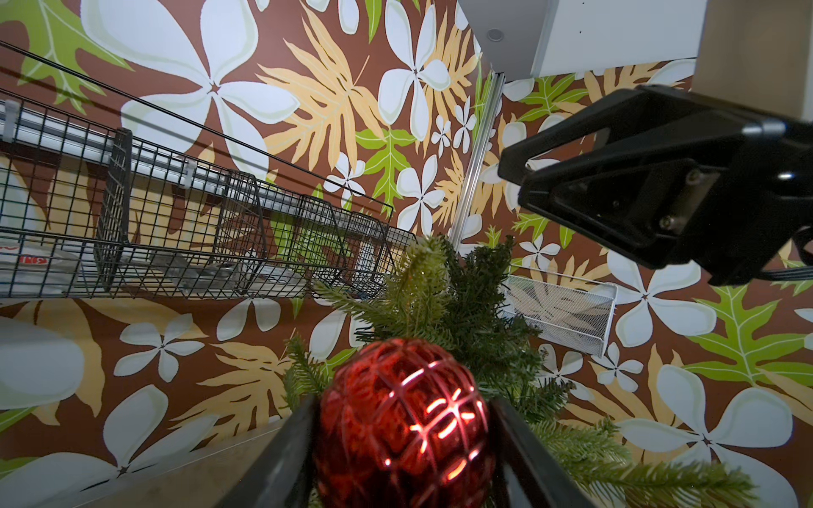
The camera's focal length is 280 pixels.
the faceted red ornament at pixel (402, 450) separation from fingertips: 3.1 centimeters
